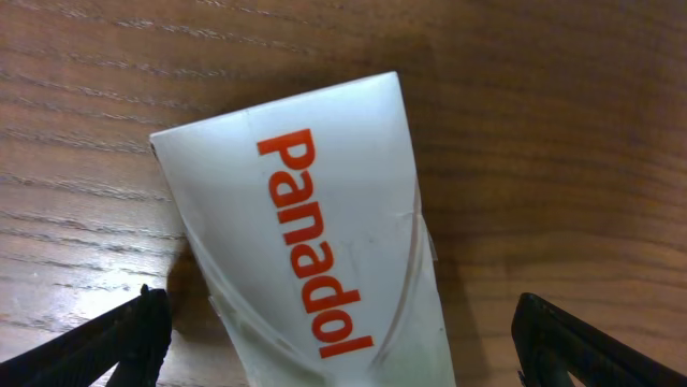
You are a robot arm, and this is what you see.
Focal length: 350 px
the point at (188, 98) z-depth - 9 cm
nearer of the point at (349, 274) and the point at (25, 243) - The point at (349, 274)
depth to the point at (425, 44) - 10 cm
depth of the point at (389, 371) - 8 cm
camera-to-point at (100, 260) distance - 10 cm
